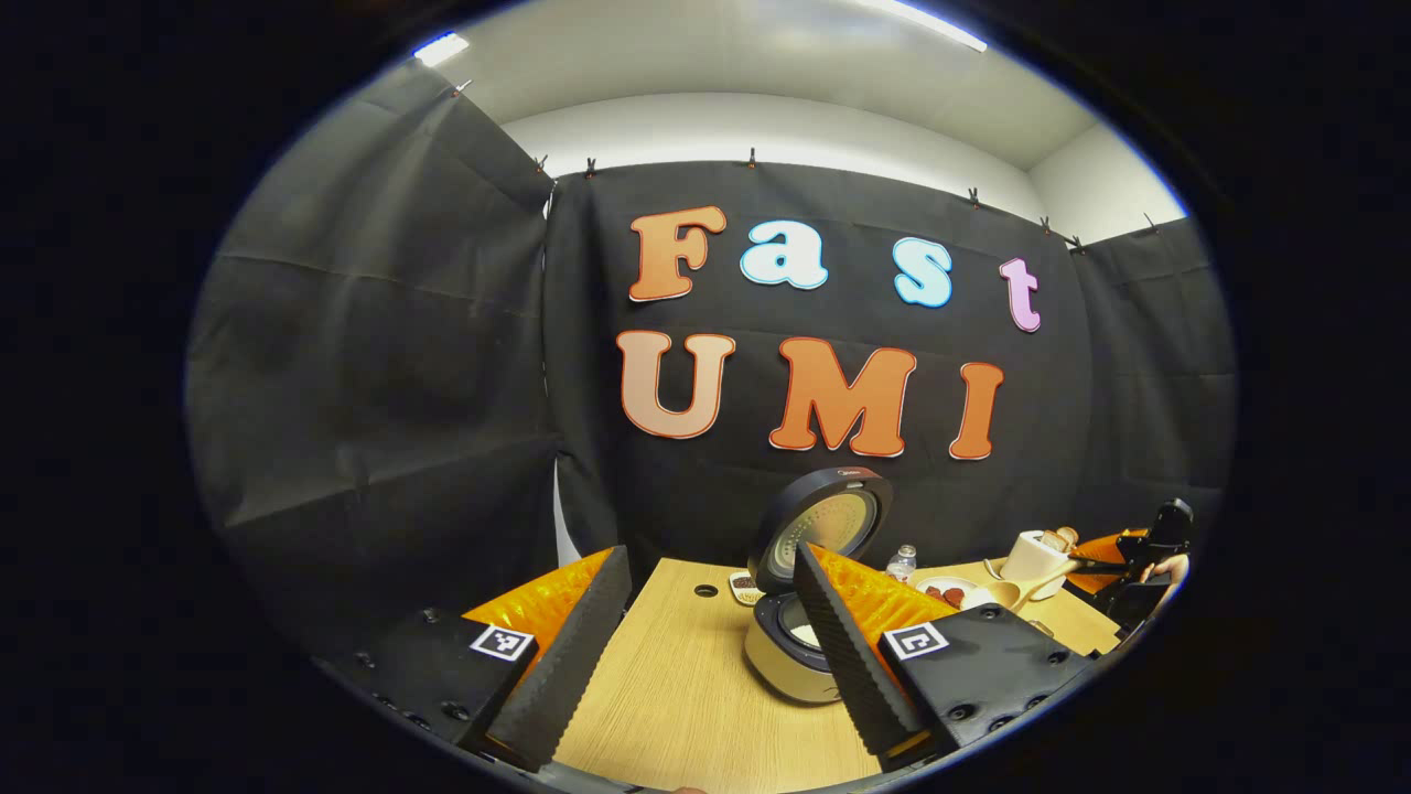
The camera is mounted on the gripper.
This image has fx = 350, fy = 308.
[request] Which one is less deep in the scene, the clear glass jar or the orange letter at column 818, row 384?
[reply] the clear glass jar
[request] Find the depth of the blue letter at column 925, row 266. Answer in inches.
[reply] 31.1 inches
